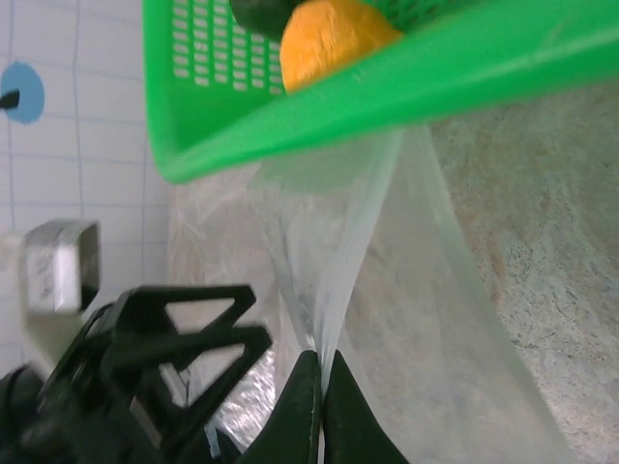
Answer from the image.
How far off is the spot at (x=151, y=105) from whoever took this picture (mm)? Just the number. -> 229
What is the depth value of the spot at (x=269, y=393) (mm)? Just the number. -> 315
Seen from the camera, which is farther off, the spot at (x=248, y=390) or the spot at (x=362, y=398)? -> spot at (x=248, y=390)
